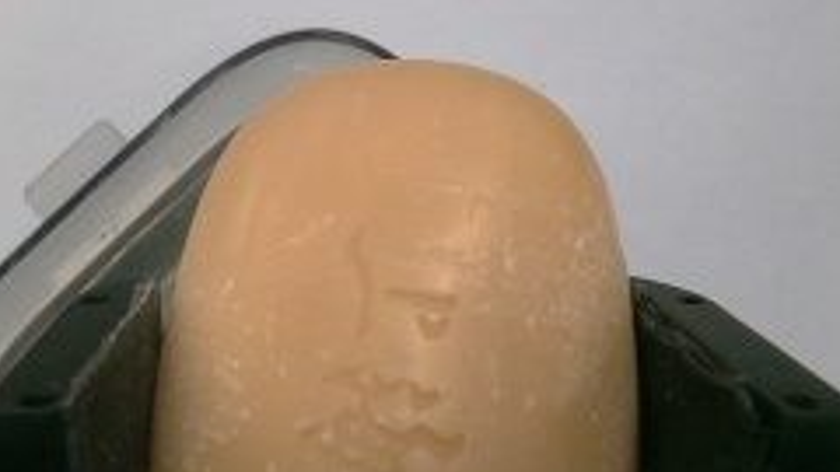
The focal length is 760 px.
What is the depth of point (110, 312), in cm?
9.2
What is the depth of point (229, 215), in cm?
9.3
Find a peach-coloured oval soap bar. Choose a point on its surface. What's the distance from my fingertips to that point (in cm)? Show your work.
Where the fingertips would meet: at (369, 317), depth ≈ 10.8 cm
Peach-coloured oval soap bar: at (393, 445), depth ≈ 7.9 cm
Forward = object depth − fingertip depth = 7.9 − 10.8 = -2.9 cm
Right of the fingertips ≈ 0.1 cm
Down from the fingertips ≈ 1.5 cm
Total distance = √(forward² + right² + down²) = √((-2.9)² + 0.1² + 1.5²) = 3.3 cm
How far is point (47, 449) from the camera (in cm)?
7.3
